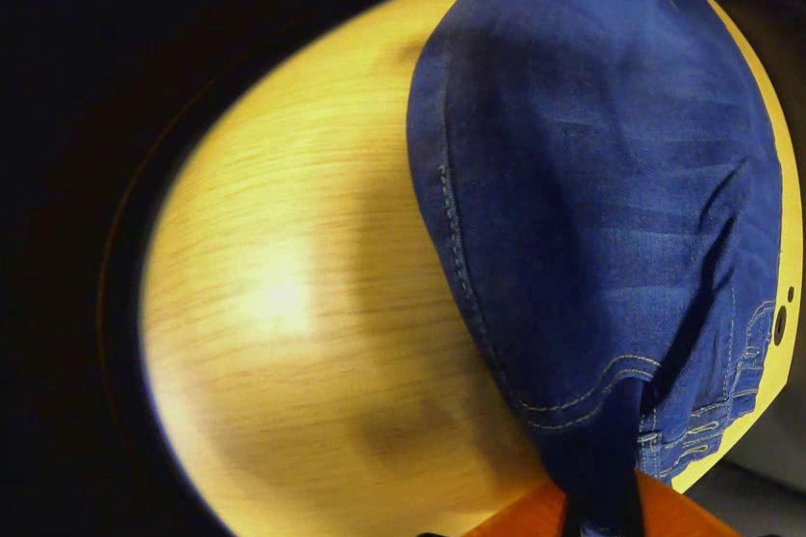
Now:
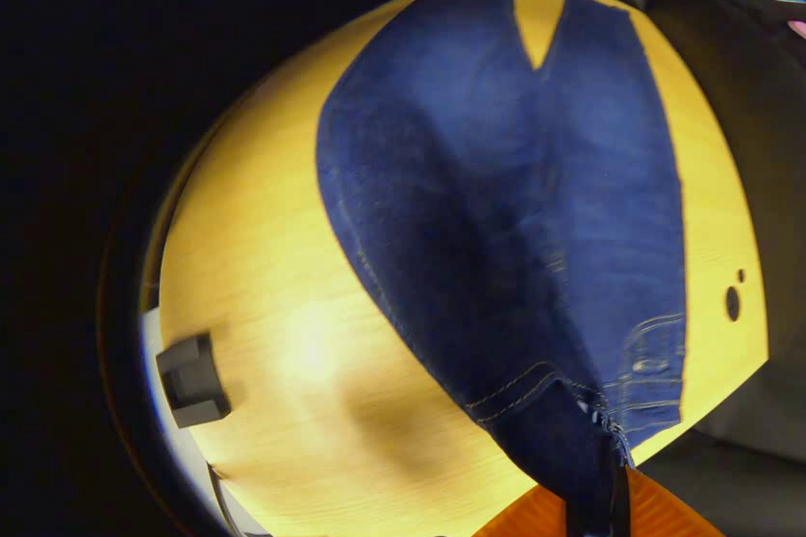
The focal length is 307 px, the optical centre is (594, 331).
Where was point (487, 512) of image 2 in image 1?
out of view
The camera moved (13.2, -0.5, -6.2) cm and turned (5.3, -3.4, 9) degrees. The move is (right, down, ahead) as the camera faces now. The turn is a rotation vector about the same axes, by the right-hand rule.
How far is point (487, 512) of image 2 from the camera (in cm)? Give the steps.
In image 1: out of view, so can't triangulate
Depth: about 17.6 cm
